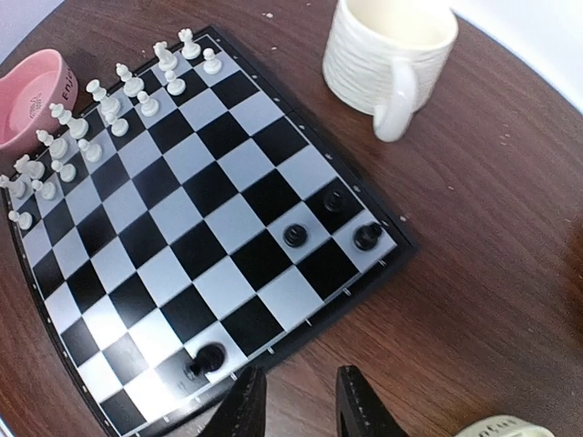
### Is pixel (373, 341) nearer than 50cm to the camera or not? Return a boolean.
true

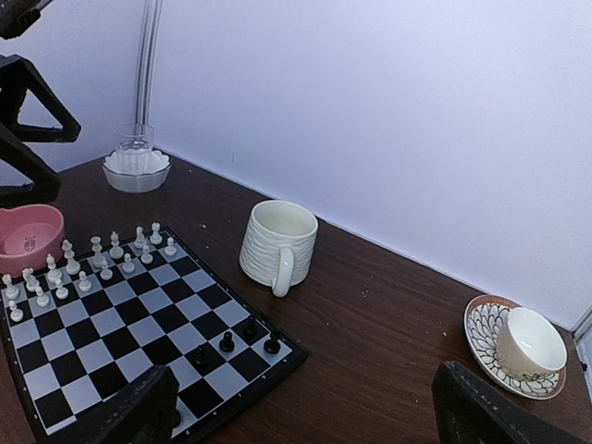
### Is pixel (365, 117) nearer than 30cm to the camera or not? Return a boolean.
false

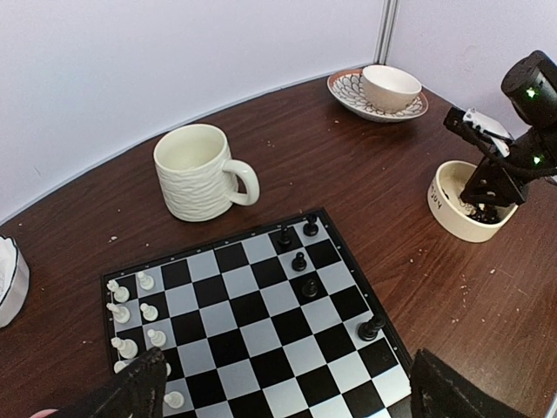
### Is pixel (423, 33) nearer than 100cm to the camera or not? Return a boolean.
true

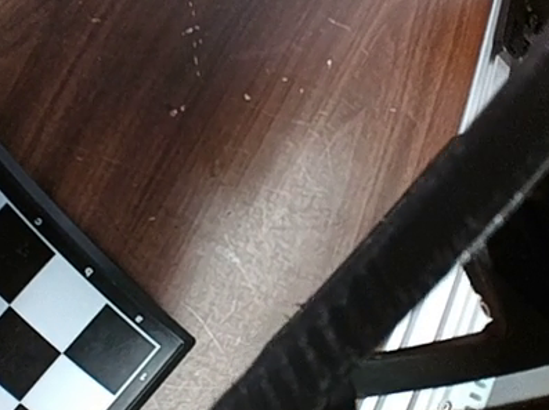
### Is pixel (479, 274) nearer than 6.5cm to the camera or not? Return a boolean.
false

